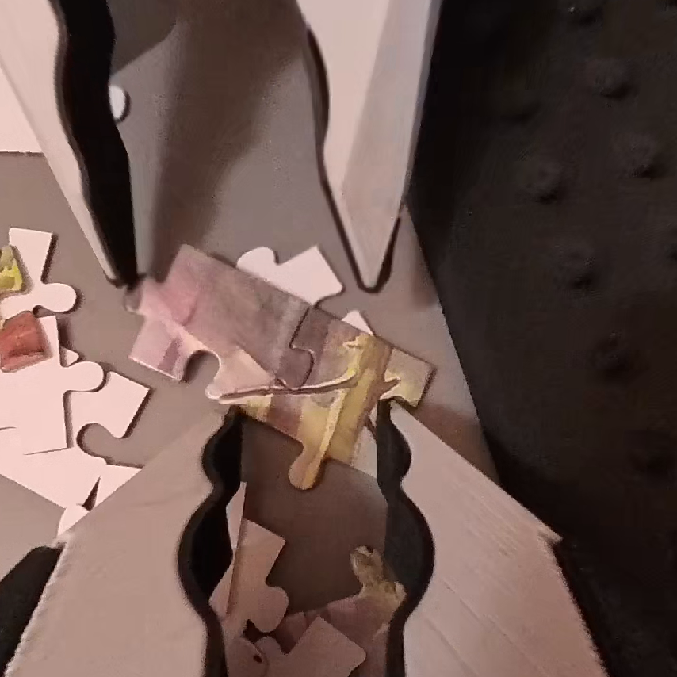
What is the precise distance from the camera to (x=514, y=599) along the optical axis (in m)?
0.080

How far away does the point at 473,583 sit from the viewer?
0.269 feet

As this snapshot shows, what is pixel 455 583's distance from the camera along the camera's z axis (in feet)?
0.269

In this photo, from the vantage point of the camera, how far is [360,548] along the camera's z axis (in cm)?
14.3

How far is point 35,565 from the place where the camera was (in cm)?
8.3

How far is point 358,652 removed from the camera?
0.432 feet
